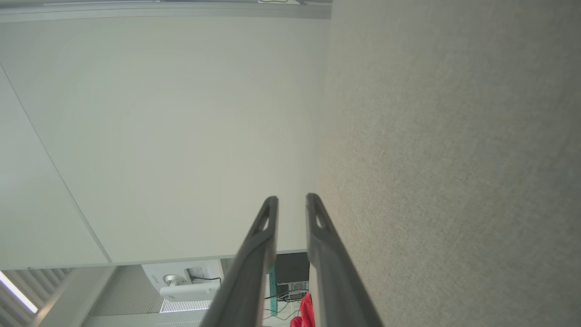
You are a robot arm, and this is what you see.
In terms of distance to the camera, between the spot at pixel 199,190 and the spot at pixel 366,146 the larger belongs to the spot at pixel 199,190.
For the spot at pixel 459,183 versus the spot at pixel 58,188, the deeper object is the spot at pixel 58,188.
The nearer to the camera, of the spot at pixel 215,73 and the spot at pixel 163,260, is the spot at pixel 215,73.
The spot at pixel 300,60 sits 68.6 centimetres from the camera.
